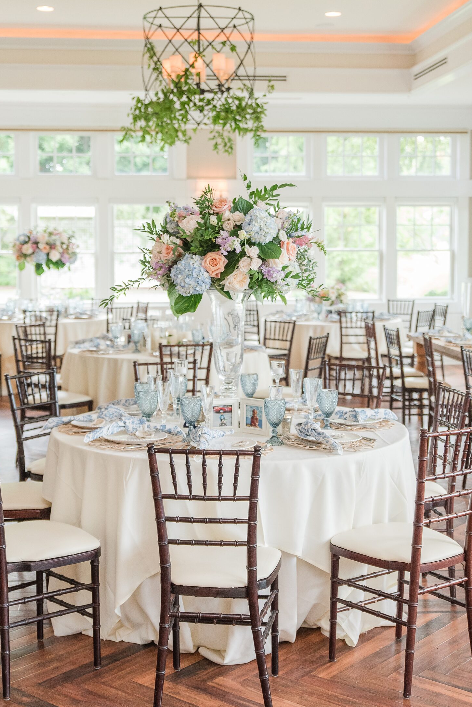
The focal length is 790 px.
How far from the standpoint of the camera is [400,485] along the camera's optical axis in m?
3.41

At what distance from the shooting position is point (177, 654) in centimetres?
306

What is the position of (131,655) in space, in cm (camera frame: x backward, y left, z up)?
(-318, 42, -121)

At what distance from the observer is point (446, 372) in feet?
34.7

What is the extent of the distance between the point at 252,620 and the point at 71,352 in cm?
438

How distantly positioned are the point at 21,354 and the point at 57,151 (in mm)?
5901

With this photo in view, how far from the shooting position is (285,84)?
32.3 feet

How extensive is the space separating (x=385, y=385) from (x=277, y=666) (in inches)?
255

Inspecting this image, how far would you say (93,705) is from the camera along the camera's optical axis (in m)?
2.83

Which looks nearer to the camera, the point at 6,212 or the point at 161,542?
the point at 161,542

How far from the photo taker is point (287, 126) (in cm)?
1168

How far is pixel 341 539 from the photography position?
312cm

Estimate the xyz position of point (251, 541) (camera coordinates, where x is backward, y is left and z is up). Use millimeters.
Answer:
(-2703, -51, -642)

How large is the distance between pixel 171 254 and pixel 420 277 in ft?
30.8

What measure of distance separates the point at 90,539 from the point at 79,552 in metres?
0.09

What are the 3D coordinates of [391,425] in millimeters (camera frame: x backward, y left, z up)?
(-3702, -729, -338)

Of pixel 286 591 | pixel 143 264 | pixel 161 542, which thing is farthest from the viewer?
pixel 143 264

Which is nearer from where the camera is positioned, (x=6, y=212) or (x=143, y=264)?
(x=143, y=264)

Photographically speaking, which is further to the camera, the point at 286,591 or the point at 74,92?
the point at 74,92

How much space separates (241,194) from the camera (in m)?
11.7

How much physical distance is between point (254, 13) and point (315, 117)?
3.15 metres

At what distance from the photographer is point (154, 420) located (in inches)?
148

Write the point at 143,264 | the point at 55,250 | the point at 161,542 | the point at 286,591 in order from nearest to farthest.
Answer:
the point at 161,542 < the point at 286,591 < the point at 143,264 < the point at 55,250
